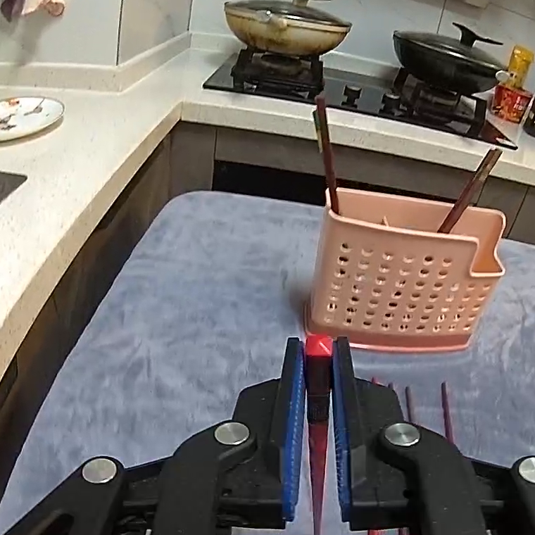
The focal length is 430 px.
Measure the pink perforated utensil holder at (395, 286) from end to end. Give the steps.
True span ≈ 15.7 cm
Opposite edges: (396, 350), (418, 199)
Apparent span = √((418 - 396)² + (350 - 199)²) = 153 px
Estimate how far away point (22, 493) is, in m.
0.226
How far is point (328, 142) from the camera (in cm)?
33.6
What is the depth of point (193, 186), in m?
0.905
